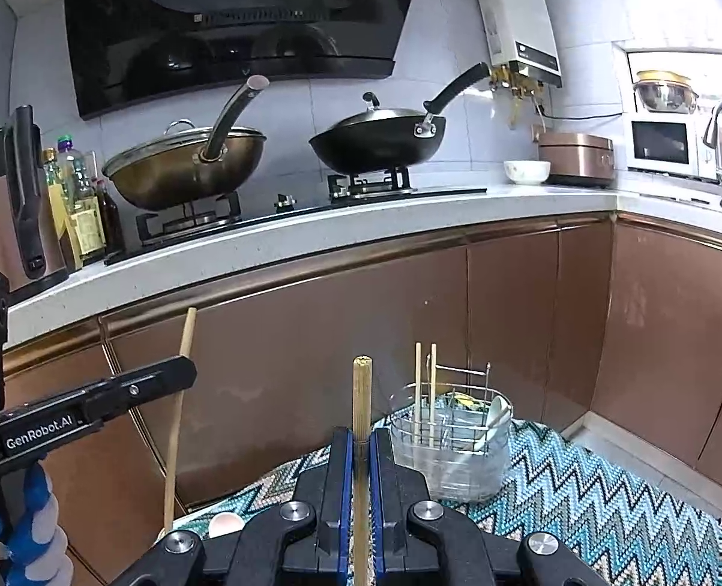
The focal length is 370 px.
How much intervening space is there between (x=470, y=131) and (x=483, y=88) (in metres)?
0.22

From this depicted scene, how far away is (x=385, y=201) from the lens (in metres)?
0.65

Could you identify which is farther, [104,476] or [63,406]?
[104,476]

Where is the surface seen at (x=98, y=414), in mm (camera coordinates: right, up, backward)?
(-118, -50, -128)

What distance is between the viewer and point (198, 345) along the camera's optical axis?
443 millimetres

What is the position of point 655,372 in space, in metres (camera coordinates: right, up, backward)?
(0.861, -0.197, -0.811)

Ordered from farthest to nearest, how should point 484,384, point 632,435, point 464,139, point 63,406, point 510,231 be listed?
point 464,139 > point 632,435 > point 484,384 > point 510,231 > point 63,406

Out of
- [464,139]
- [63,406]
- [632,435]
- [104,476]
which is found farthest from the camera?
[464,139]

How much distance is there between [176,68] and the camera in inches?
28.61

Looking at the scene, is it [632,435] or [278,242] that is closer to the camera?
[278,242]

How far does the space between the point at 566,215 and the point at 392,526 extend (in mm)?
856

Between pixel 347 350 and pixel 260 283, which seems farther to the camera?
pixel 347 350

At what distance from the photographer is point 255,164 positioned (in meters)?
0.69

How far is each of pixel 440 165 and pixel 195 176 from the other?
2.979 ft

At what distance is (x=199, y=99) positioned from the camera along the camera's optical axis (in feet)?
2.77

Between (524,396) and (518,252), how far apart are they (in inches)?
14.43

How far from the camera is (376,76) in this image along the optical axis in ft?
3.34

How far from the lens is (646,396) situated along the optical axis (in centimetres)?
84.4

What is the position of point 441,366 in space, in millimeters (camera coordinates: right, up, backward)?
(146, -131, -652)

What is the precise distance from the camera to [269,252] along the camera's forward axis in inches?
18.03

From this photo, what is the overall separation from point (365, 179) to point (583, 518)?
0.83m

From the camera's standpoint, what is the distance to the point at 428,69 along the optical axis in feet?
3.76

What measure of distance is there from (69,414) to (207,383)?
1.193ft
